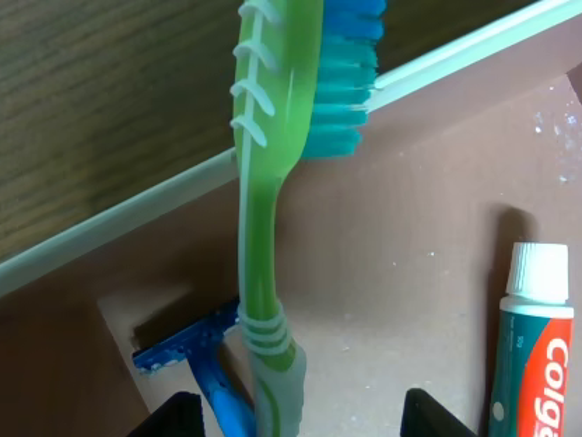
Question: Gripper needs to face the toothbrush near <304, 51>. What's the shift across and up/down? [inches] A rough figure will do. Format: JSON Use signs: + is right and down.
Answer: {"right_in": 0, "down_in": -3}

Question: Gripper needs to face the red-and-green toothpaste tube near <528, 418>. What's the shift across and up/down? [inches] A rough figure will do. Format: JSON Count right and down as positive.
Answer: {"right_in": 3, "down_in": 1}

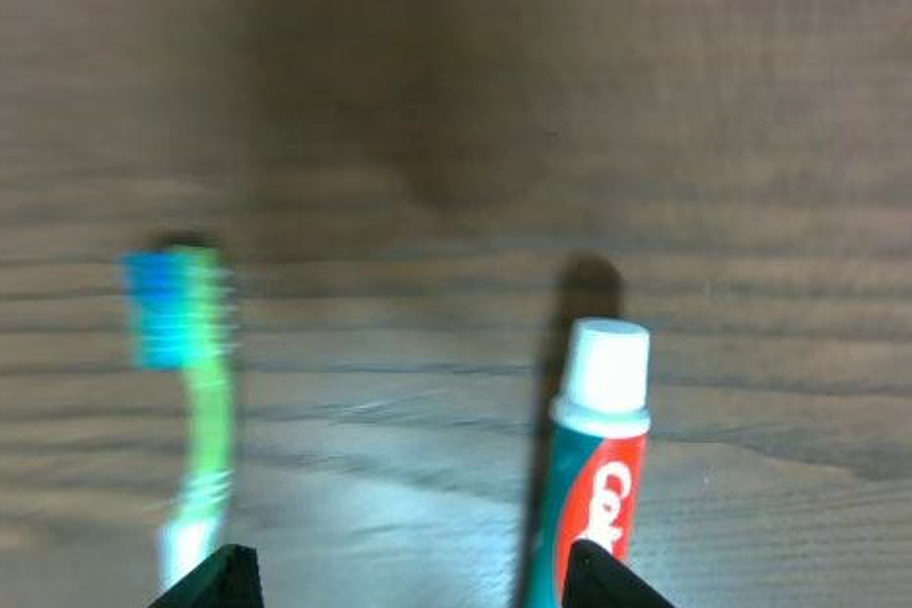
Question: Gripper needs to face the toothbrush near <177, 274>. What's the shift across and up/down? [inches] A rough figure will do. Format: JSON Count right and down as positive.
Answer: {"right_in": -2, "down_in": -1}

